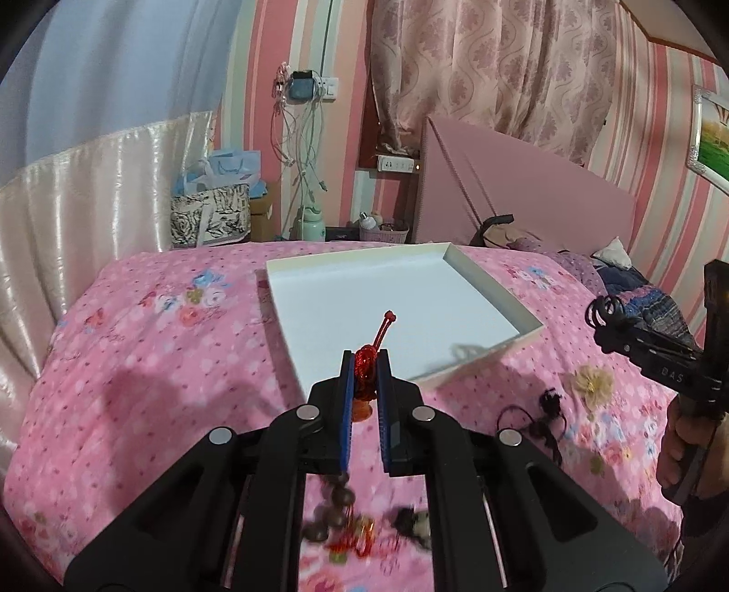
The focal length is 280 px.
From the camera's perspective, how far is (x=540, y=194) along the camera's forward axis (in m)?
1.114

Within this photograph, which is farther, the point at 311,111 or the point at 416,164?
the point at 416,164

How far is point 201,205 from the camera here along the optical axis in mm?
585

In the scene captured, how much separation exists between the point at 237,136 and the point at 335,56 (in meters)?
0.467

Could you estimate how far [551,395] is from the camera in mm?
265

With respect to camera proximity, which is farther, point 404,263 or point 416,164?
point 416,164

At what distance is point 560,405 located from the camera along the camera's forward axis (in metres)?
0.258

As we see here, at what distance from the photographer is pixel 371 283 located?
1.353 ft

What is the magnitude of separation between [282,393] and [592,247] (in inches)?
76.28

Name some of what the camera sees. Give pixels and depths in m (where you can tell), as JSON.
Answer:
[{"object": "red knotted cord charm", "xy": [366, 364]}, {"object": "white tray", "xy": [474, 278], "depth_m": 0.443}]

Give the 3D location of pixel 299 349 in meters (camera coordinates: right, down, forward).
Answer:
(-0.070, 0.064, 0.297)

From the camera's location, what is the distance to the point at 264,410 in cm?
23.1

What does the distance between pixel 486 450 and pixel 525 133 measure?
4.691ft

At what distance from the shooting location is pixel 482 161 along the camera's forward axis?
99.5cm

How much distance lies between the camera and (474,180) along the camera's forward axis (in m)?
1.018

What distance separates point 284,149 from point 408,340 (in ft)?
2.983

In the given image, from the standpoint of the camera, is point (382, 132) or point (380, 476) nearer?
point (380, 476)

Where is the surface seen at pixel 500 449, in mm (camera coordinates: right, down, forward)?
(33, 39, 55)
